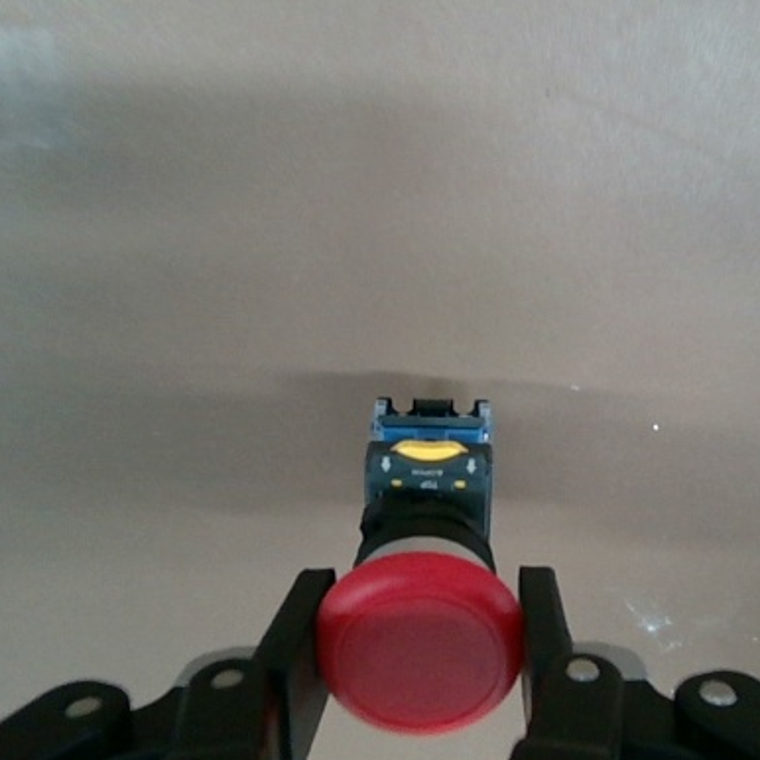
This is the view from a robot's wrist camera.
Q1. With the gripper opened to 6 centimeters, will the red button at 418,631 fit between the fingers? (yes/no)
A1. Yes

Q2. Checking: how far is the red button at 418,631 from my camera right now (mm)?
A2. 128 millimeters

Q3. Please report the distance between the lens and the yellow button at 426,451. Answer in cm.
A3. 16.4 centimeters

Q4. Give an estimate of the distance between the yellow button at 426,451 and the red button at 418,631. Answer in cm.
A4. 4.3 centimeters

